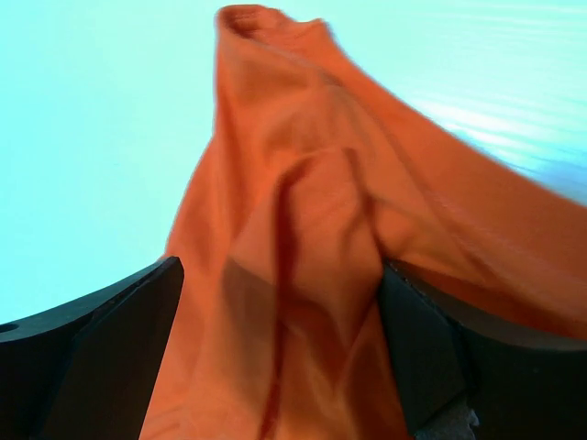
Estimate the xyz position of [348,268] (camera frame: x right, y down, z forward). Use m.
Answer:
(0.021, 0.016, 0.135)

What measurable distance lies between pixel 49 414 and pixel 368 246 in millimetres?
105

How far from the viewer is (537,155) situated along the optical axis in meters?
0.121

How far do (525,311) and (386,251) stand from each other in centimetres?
4.8

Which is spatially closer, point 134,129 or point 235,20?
point 235,20

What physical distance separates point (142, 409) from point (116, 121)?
216mm

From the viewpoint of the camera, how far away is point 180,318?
0.183 metres

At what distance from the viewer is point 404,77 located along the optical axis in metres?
0.145

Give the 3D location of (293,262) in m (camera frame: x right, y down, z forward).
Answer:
(0.000, 0.015, 0.146)

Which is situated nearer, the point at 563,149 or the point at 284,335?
the point at 563,149

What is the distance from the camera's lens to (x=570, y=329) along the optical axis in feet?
0.359

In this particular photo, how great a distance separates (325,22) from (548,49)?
8.9cm

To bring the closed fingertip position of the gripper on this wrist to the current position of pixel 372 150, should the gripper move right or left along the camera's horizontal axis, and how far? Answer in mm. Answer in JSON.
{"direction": "right", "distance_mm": 37}

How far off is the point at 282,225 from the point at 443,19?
10.1cm

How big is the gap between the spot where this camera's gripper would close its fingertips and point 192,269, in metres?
0.056

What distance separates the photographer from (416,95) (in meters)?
0.142

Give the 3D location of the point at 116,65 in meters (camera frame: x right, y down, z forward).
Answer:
(-0.127, -0.115, 0.255)

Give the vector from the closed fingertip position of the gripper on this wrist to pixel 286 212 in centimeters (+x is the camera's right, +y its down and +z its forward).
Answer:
(0.3, -2.2, 0.1)

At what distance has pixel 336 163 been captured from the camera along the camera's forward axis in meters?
0.145

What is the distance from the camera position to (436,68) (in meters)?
0.138

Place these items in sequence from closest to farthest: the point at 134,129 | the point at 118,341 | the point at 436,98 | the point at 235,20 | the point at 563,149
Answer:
the point at 118,341 < the point at 563,149 < the point at 436,98 < the point at 235,20 < the point at 134,129

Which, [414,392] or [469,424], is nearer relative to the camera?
[469,424]

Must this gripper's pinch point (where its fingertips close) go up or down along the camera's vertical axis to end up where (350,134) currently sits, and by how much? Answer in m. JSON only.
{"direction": "up", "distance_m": 0.054}

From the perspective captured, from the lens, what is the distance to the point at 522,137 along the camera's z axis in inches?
4.86

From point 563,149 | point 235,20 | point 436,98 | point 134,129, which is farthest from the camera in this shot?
point 134,129

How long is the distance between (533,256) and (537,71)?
6.3 cm

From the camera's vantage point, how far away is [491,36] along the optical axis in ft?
0.417
